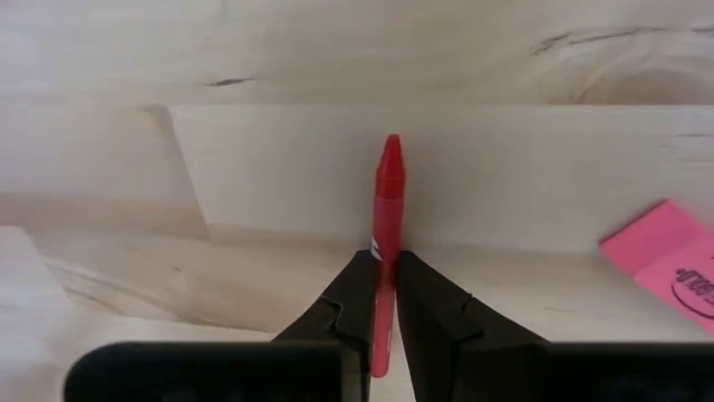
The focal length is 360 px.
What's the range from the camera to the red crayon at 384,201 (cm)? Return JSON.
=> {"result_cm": 9.5}
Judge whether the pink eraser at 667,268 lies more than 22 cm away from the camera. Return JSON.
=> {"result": false}
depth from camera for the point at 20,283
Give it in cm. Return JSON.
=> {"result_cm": 15.6}
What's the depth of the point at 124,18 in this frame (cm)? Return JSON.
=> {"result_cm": 8.6}
